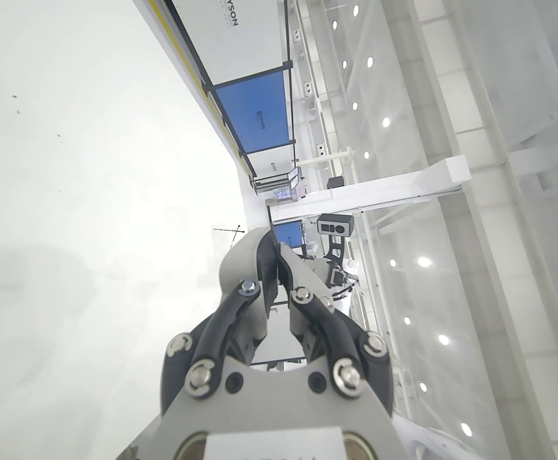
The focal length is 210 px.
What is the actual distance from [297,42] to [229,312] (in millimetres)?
7827

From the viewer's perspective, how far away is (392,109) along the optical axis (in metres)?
4.012

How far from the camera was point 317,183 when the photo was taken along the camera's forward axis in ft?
18.261

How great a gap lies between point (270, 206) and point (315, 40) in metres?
5.058

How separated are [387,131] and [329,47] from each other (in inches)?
135.45

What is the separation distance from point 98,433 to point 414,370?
18.847ft

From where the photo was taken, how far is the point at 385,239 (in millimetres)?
4816

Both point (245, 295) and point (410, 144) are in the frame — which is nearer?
point (245, 295)

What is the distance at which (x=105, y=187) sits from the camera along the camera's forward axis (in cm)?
20.2

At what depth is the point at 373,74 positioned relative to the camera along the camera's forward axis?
173.83 inches

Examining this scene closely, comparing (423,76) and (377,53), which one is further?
(377,53)

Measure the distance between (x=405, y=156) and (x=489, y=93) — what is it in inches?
54.93

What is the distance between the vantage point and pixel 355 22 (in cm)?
456.2

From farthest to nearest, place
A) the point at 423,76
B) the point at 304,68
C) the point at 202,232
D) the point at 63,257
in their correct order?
the point at 304,68 > the point at 423,76 > the point at 202,232 > the point at 63,257

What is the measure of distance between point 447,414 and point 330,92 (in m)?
7.887

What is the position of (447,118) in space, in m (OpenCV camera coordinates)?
(2.655, -1.956, 3.010)

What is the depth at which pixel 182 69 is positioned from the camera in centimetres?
169.7

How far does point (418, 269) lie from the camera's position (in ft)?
12.790

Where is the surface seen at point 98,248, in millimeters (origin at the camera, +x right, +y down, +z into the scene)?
(-168, 5, 184)

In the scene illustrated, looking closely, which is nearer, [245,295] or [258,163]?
[245,295]

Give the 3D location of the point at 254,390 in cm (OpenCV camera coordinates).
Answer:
(-0.7, 4.6, 6.1)

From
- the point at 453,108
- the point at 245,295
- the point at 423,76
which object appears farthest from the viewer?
the point at 423,76

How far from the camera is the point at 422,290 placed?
383.4 cm
